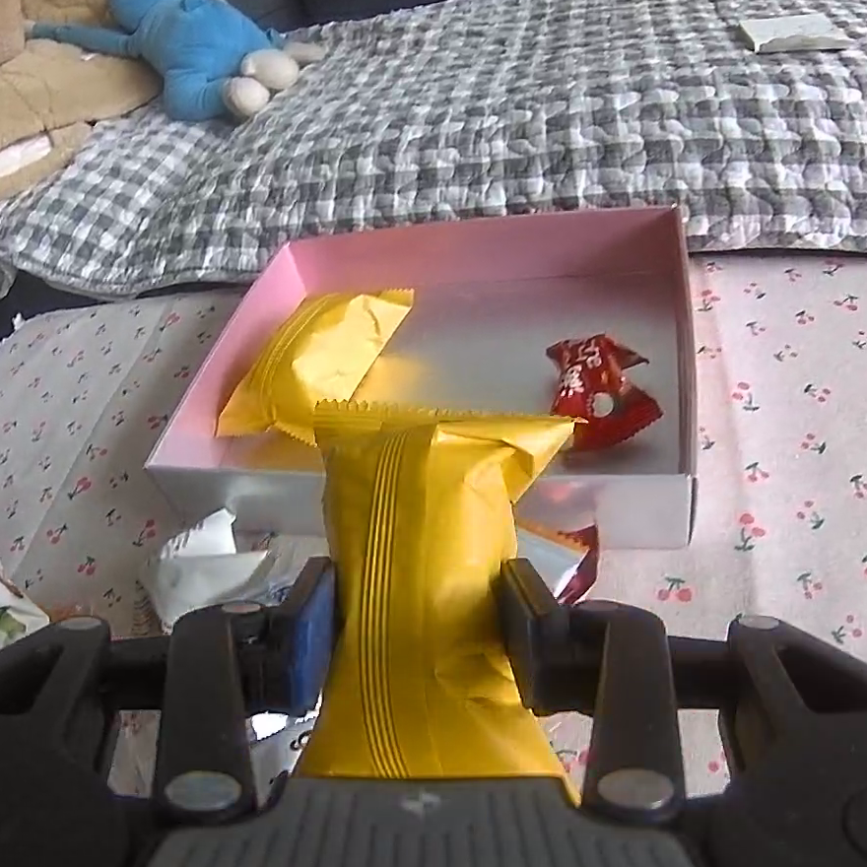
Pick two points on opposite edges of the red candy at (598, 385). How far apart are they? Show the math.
True span ≈ 5.1 cm
Endpoints: (584, 338), (617, 445)
Apparent span = √((617 - 584)² + (445 - 338)²) = 112 px
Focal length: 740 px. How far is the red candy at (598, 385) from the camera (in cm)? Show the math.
Distance from the camera = focal length × true span / apparent span = 740 × 5.1 / 112 = 33.7 cm
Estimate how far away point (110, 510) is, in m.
0.41
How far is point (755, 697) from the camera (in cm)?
7.2
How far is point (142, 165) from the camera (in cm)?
67.8
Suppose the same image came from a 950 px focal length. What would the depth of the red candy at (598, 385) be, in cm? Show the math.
Distance from the camera = focal length × true span / apparent span = 950 × 5.1 / 112 = 43.3 cm
